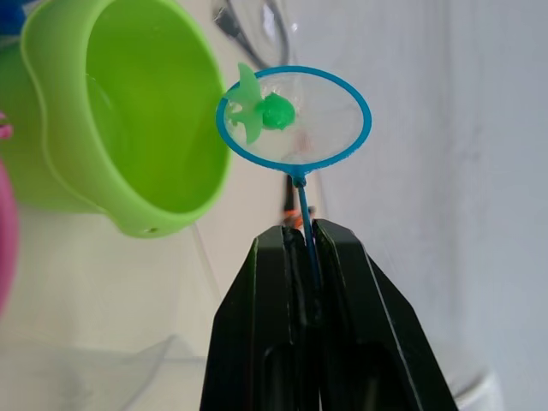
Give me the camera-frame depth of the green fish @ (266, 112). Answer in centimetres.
16.8 cm.
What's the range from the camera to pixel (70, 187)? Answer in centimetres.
14.5 cm.
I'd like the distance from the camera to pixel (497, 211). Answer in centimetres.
55.3 cm.
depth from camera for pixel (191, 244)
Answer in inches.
11.8 in.
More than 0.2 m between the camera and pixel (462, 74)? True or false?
True.
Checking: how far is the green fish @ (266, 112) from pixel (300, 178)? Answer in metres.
0.039 m.
